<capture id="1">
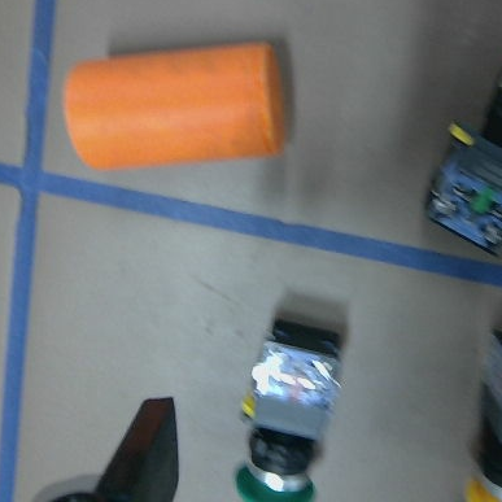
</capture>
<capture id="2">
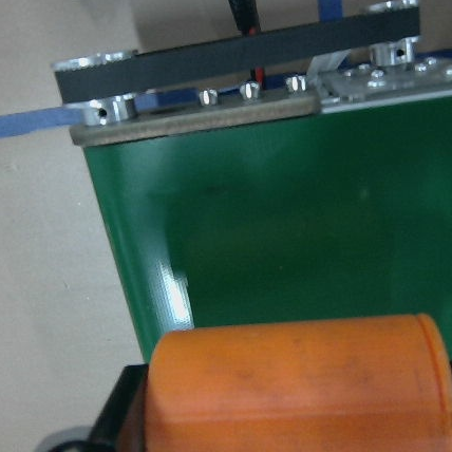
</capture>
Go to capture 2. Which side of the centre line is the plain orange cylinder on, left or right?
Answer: right
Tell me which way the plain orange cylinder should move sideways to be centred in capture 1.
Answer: right
